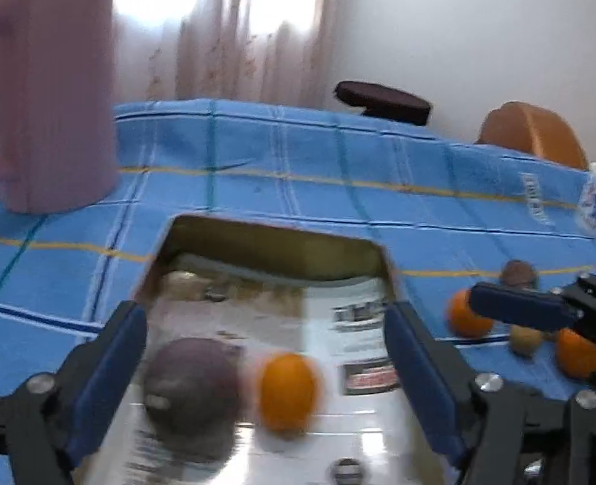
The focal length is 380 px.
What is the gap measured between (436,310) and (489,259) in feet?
0.40

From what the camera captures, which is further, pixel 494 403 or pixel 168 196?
pixel 168 196

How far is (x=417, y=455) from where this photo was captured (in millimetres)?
169

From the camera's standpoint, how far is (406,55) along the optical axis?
226.8 cm

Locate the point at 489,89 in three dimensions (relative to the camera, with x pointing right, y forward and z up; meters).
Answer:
(1.327, 2.157, 0.991)

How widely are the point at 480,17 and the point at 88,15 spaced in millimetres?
2556

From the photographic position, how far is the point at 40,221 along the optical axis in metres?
0.27

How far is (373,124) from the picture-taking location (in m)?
0.47

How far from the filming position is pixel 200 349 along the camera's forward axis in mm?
153

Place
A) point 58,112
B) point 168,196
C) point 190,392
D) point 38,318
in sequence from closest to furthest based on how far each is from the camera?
point 190,392, point 38,318, point 58,112, point 168,196

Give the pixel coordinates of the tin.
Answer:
[176,242]

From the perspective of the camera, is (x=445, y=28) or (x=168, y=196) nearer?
(x=168, y=196)

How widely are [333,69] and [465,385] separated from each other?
271.0cm

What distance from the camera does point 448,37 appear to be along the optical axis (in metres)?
2.11

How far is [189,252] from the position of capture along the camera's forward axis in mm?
262

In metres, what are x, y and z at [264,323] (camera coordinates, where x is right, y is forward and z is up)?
(-0.021, 0.238, -0.052)

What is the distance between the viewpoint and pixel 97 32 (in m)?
0.25

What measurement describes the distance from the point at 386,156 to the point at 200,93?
110.5 centimetres
